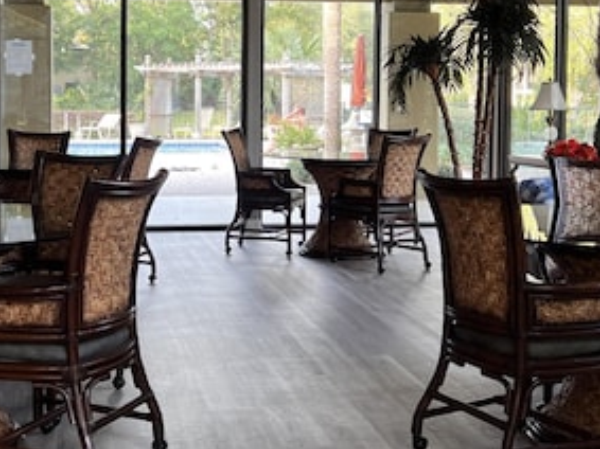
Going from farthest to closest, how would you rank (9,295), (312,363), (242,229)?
1. (242,229)
2. (312,363)
3. (9,295)

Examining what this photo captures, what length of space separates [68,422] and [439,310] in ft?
8.86

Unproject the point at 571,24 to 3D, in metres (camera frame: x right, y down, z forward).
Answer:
(2.32, -1.72, 8.21)

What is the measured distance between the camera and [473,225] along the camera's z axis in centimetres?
320

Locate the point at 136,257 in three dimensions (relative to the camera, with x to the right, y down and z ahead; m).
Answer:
(-0.55, 0.11, 3.21)

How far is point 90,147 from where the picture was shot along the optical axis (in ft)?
28.6

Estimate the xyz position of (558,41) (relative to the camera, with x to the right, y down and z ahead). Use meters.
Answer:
(2.26, -1.61, 8.40)

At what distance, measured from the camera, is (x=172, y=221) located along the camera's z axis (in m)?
9.01

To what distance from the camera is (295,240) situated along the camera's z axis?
8.46m

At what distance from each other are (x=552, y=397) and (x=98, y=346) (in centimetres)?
196

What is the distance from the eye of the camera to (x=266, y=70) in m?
8.92

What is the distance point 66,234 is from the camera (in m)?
3.19

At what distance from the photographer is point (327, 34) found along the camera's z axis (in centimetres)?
904

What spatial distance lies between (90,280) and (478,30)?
235 inches

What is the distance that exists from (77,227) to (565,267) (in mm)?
1848

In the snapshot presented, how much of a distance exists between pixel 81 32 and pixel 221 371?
5092mm

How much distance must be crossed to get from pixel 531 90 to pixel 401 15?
54.9 inches

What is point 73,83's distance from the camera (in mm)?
8583

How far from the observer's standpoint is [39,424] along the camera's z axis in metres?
3.17

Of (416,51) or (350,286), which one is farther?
(416,51)

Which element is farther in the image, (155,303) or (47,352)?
(155,303)

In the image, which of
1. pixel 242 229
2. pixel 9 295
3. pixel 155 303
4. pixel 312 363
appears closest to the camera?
pixel 9 295
